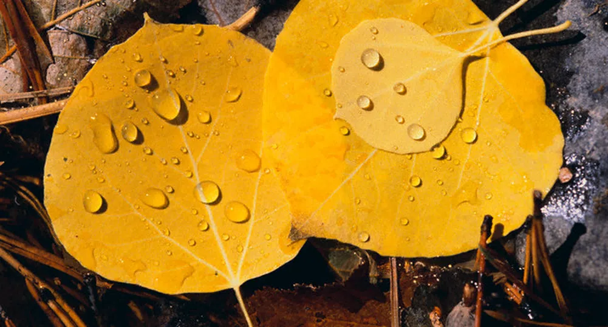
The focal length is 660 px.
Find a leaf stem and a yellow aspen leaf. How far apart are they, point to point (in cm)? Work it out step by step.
Leaf stem: at (520, 35), depth ≈ 12.2 cm
Yellow aspen leaf: at (170, 164), depth ≈ 12.5 cm
Offset in the image plane ≈ 6.9 cm
Depth offset = 12.5 - 12.2 = 0.3 cm
Straight-line distance = √(offset in the image plane² + depth offset²) = √(6.9² + 0.3²) = 6.9 cm
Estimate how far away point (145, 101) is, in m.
0.124
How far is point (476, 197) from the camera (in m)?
0.125
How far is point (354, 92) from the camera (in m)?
0.121
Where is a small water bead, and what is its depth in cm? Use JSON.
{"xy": [103, 133], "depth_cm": 12.3}
